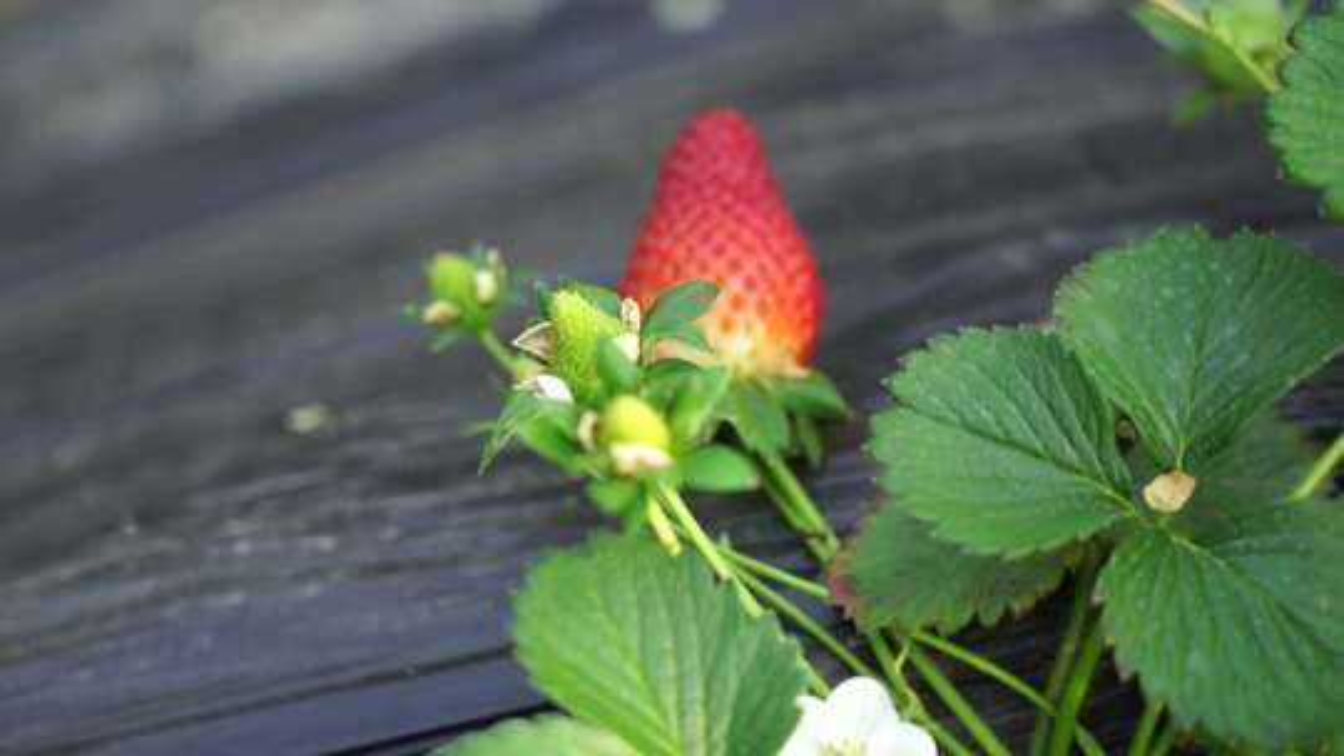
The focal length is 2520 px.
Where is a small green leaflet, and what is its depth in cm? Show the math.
Position in the image: (1001, 443)
Endpoints: (889, 386), (1131, 511)
Size in the image = √((1131 - 889)² + (511 - 386)²) = 272 px
Physical size ≈ 4.5 cm
Distance = focal length · physical size / size in the image = 2520 · 4.5 / 272 = 41.7 cm
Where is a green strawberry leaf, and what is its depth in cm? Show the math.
Position in the image: (1200, 331)
Endpoints: (1076, 351), (1342, 309)
Size in the image = √((1342 - 1076)² + (351 - 309)²) = 269 px
Physical size ≈ 4.6 cm
Distance = focal length · physical size / size in the image = 2520 · 4.6 / 269 = 43.1 cm
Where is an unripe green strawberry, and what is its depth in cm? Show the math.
Position in the image: (578, 339)
Endpoints: (576, 292), (581, 399)
Size in the image = √((581 - 576)² + (399 - 292)²) = 107 px
Physical size ≈ 1.7 cm
Distance = focal length · physical size / size in the image = 2520 · 1.7 / 107 = 40.0 cm
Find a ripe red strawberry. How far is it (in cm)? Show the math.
Position in the image: (730, 247)
Endpoints: (683, 128), (780, 371)
Size in the image = √((780 - 683)² + (371 - 128)²) = 262 px
Physical size ≈ 5.5 cm
Distance = focal length · physical size / size in the image = 2520 · 5.5 / 262 = 52.9 cm
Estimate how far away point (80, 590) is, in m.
0.563
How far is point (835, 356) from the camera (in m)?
0.605
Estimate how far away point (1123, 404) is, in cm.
42.2
